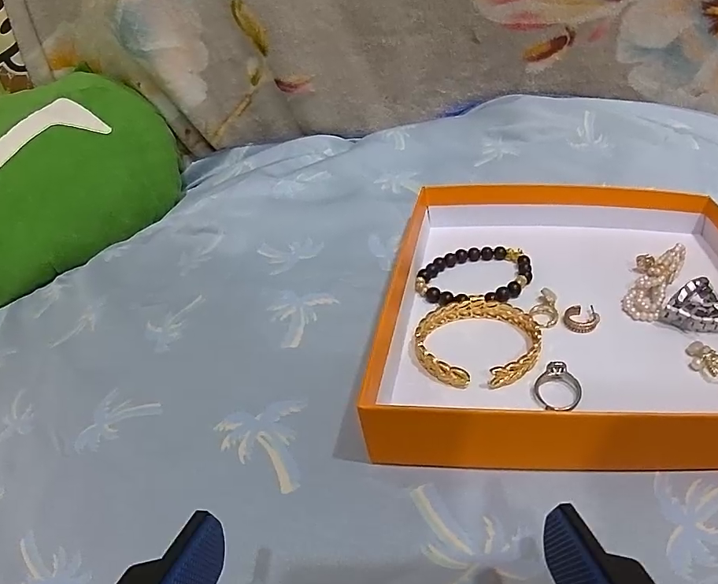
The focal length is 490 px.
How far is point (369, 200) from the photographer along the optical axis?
37.7cm

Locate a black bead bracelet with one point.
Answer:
(475, 274)

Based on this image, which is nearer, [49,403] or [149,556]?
[149,556]

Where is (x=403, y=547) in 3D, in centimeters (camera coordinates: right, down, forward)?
(1.4, 8.3, 14.2)

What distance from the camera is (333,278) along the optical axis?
0.306 m

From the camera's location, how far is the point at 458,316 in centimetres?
24.4

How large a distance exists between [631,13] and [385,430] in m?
0.444

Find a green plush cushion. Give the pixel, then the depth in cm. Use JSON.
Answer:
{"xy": [42, 184], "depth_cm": 41.4}

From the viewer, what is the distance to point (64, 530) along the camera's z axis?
164 mm

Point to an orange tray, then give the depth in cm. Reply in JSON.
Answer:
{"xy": [609, 437], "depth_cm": 14.2}

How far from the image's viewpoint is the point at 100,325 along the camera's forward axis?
0.311 meters

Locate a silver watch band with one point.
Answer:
(704, 314)

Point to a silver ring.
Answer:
(558, 388)

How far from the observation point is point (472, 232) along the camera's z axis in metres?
0.323

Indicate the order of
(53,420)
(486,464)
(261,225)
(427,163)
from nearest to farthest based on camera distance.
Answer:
(486,464) < (53,420) < (261,225) < (427,163)

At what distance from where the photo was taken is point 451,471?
0.545ft

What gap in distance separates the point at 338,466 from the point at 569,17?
0.437 meters

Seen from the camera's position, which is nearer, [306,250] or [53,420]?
[53,420]

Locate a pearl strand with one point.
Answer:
(653, 286)

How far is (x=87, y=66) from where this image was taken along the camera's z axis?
526 millimetres

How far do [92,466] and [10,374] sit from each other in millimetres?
154

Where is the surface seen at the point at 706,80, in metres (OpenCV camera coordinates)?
(0.337, -0.232, 0.361)

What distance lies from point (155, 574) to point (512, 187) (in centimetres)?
30.2
